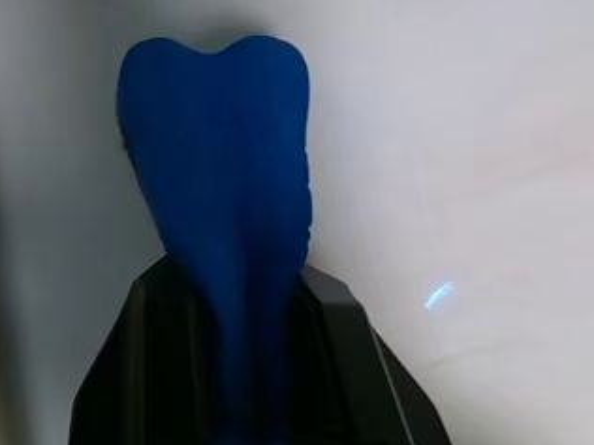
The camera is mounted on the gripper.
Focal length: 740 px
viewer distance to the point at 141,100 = 119 mm
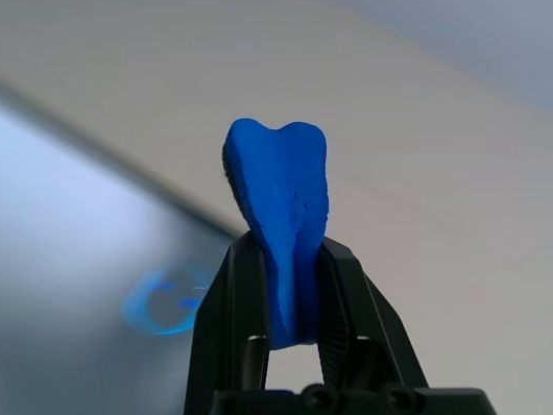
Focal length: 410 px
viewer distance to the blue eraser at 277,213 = 119 mm
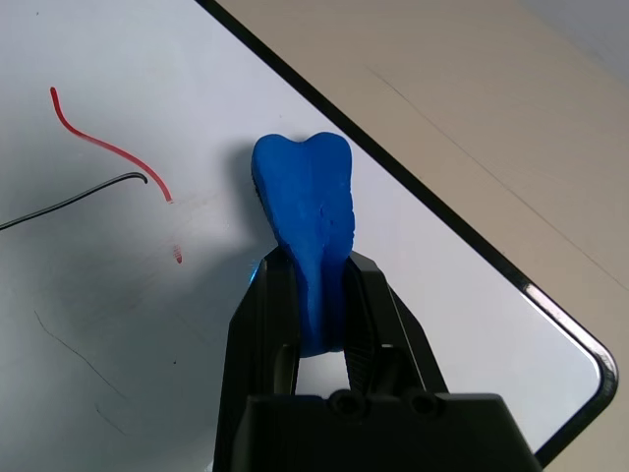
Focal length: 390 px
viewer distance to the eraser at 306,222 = 124 mm
